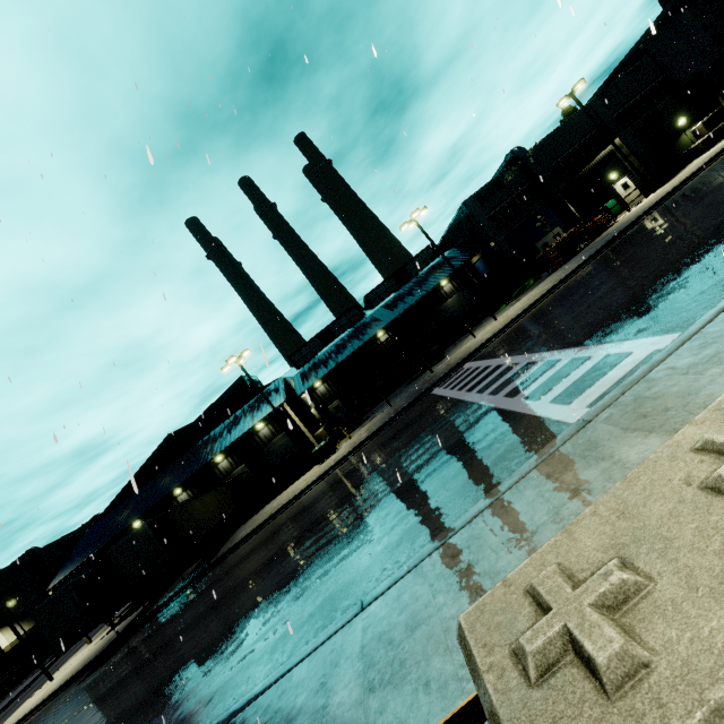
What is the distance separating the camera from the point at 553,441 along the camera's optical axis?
21.0ft

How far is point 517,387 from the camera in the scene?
11281 millimetres

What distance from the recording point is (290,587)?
10.0m

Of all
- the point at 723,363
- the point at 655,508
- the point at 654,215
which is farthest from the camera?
the point at 654,215

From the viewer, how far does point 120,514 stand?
32594mm

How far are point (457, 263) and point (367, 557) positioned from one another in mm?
33895

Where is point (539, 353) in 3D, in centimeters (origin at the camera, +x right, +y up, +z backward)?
(628, 30, -1284)

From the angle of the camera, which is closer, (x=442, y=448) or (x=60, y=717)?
(x=442, y=448)

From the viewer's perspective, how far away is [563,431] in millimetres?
6445

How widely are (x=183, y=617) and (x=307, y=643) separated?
12514mm

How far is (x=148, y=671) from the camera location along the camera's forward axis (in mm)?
12453

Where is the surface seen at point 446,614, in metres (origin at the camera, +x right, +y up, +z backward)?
(1.08, -3.23, -4.62)

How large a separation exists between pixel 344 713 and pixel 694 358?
7.06m

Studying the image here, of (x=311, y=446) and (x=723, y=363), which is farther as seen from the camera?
(x=311, y=446)

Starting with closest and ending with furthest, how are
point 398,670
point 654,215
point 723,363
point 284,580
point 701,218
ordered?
1. point 398,670
2. point 723,363
3. point 284,580
4. point 701,218
5. point 654,215

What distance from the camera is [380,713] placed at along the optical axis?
4.02 meters

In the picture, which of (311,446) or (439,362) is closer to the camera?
(439,362)

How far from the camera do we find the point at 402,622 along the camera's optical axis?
5.08 meters

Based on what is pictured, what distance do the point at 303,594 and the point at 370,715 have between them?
17.8ft

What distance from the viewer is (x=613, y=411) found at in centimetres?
596

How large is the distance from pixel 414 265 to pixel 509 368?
1335 inches

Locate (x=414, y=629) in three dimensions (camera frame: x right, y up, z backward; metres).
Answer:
(0.70, -3.54, -4.79)

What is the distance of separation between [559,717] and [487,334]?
2437cm
